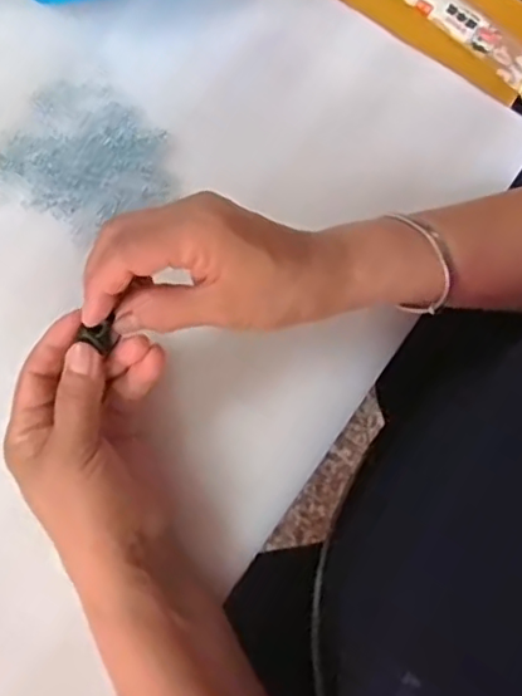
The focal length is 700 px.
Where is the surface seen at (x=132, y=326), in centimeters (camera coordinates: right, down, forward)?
(-6.5, -1.2, 34.7)

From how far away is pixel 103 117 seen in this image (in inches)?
16.88

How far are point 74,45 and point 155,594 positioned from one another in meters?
0.336

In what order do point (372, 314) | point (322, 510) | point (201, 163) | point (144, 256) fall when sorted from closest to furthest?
point (144, 256) → point (372, 314) → point (201, 163) → point (322, 510)

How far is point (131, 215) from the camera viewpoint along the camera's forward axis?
340 mm

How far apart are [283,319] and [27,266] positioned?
0.171 metres

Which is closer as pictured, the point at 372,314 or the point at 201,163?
the point at 372,314

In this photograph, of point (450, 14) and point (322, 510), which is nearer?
point (450, 14)

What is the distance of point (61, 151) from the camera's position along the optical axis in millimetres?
425

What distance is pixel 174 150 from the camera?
434 mm

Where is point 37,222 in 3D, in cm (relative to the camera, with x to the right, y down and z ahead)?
(-13.9, -7.8, 41.9)

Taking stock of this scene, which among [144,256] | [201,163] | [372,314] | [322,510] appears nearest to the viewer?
[144,256]

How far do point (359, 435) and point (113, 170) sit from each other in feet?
1.956

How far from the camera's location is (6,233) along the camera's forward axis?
0.418 meters

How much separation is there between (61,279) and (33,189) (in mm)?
62

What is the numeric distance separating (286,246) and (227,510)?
0.507ft

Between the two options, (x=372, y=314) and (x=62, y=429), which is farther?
(x=372, y=314)

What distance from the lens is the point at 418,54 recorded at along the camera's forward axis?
1.524 feet

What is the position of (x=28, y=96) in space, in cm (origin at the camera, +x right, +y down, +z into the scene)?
(-15.3, -16.5, 43.2)

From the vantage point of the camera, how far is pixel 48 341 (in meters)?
0.363

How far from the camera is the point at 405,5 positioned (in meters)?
0.473

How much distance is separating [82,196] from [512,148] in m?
0.280

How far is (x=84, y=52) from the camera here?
437 millimetres
